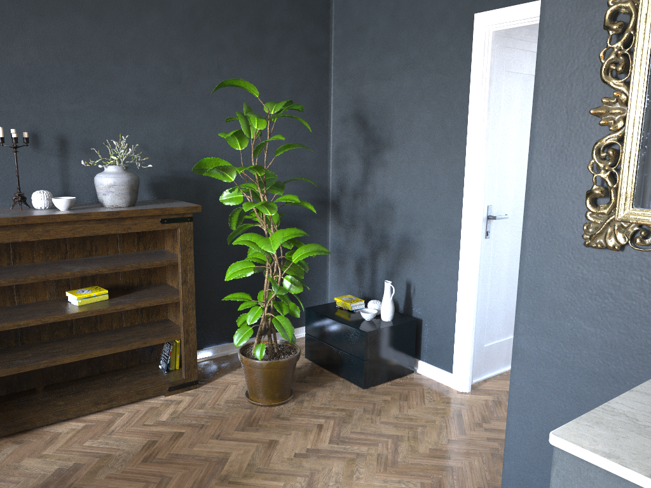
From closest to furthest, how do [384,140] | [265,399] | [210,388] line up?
[265,399], [210,388], [384,140]

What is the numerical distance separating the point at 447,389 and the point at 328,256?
1.50m

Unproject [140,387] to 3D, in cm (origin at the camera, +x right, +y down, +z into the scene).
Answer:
(-111, 81, 338)

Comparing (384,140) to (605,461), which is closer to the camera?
(605,461)

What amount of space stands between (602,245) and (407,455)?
166 cm

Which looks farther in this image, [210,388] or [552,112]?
[210,388]

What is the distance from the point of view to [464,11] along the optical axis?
10.8ft

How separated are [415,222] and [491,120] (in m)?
0.81

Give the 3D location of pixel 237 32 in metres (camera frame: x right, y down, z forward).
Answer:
(-0.59, -1.49, 3.81)

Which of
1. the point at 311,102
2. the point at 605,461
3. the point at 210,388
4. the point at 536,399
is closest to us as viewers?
the point at 605,461

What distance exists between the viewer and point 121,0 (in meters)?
3.33

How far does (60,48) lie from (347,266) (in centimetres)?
244

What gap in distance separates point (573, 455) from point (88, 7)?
3338 mm

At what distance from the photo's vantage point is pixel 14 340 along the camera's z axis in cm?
324

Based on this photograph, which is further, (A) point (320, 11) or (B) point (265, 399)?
(A) point (320, 11)

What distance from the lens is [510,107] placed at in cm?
351

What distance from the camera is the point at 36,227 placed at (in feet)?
9.41

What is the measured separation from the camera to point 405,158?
3.81m

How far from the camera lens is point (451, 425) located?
10.4 ft

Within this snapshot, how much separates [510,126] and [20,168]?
291cm

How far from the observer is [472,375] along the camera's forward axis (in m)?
3.68

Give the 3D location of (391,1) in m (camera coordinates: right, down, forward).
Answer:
(0.44, -1.68, 3.76)

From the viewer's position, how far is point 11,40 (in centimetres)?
303
